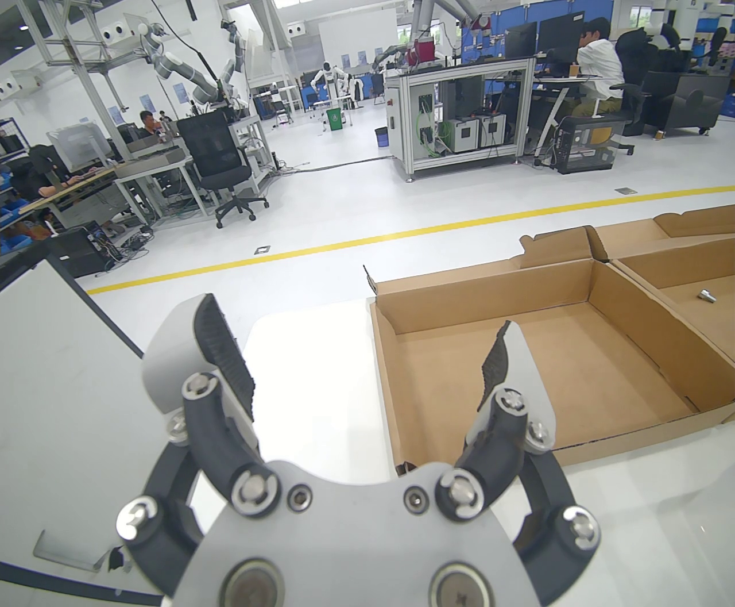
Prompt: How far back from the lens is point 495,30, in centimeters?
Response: Point 495,30 appears at a camera distance of 287.2 cm.

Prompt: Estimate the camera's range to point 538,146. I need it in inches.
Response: The camera sees point 538,146 at a depth of 110.5 in.

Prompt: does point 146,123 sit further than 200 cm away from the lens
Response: yes

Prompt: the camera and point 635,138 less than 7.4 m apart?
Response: yes

